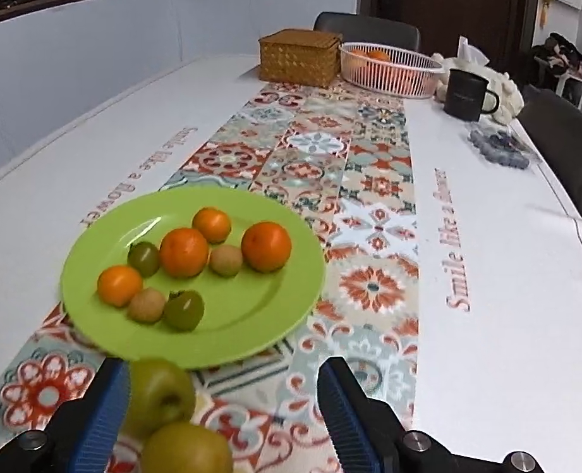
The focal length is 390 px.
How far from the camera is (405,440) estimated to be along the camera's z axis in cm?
7.9

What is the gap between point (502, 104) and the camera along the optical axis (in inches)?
30.22

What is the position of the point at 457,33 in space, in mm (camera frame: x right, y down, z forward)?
(1027, -1183, 1931)

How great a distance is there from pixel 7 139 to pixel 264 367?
45.90 inches

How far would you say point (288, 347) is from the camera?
279 mm

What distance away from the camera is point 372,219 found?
1.381 feet

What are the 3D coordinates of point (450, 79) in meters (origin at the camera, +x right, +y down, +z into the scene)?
(0.352, -0.332, 0.740)

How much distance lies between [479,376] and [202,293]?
0.770 feet

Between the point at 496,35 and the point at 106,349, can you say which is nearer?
the point at 106,349

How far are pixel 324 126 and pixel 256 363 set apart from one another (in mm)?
456

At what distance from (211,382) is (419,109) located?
0.713m

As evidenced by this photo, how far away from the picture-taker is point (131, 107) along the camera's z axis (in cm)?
67.7

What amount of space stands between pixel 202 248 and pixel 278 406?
0.140 metres

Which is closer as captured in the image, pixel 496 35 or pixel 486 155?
pixel 486 155

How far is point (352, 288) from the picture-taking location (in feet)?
1.098

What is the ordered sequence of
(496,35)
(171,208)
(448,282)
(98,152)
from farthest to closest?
1. (496,35)
2. (98,152)
3. (171,208)
4. (448,282)

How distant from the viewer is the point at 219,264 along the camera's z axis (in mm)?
314

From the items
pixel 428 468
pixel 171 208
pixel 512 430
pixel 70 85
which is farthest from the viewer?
pixel 70 85

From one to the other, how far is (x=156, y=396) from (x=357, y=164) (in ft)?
1.351

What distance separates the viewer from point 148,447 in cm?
17.0

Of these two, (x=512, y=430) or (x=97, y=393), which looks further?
(x=512, y=430)

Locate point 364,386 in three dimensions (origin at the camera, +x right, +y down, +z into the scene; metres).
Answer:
(0.054, 0.103, 0.257)

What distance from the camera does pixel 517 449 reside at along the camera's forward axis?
21.7cm
